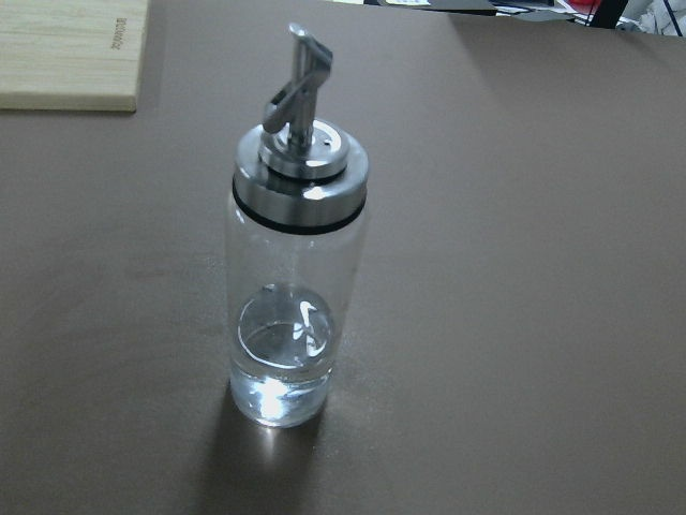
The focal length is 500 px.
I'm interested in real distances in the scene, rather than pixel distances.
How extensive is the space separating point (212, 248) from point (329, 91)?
25.7cm

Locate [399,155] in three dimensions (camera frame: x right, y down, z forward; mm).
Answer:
(53, -97, 478)

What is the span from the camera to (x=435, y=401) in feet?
1.012

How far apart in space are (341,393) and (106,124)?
321mm

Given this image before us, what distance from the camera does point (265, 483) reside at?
0.261m

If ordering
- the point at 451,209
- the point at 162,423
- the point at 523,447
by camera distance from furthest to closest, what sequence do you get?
the point at 451,209 > the point at 523,447 > the point at 162,423

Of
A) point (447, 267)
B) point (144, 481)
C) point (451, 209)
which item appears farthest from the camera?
point (451, 209)

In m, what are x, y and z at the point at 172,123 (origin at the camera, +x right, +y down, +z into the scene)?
(-0.159, -0.122, 0.456)

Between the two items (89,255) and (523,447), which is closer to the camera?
(523,447)

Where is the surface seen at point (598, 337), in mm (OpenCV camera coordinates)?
(187, 60, 363)

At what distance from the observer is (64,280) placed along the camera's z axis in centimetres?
32.7

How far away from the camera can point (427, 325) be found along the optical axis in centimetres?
34.7

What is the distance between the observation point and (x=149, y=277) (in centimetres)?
33.8

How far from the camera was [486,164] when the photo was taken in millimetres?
491

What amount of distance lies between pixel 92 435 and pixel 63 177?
218 millimetres

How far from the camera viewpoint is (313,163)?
173 millimetres

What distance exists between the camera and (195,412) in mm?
281

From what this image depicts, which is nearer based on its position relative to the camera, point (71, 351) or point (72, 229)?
point (71, 351)

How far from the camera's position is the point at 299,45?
6.11 inches

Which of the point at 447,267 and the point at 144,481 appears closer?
the point at 144,481

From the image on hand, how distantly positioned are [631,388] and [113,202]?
39.8cm

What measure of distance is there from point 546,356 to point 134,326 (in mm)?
275

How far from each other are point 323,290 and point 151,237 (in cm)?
20.7
